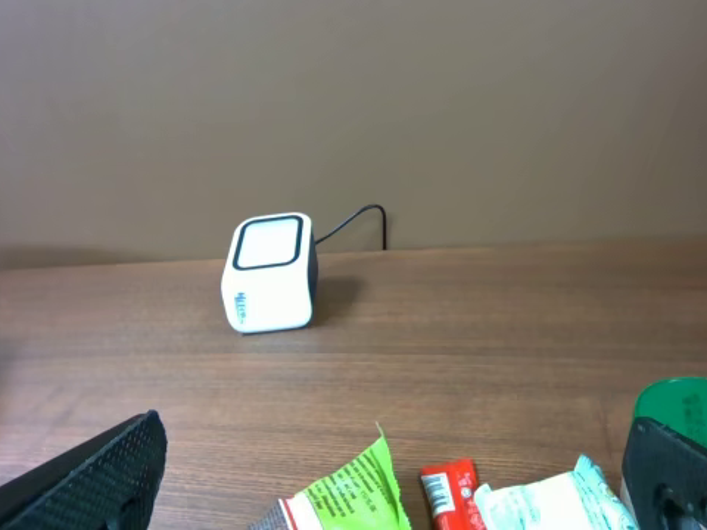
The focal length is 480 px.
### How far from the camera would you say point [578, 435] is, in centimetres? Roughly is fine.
31

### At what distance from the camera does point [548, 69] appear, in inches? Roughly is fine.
20

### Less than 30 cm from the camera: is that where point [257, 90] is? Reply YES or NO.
NO

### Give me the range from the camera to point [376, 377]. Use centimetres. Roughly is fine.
41

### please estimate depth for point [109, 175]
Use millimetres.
701

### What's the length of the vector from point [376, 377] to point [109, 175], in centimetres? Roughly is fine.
52

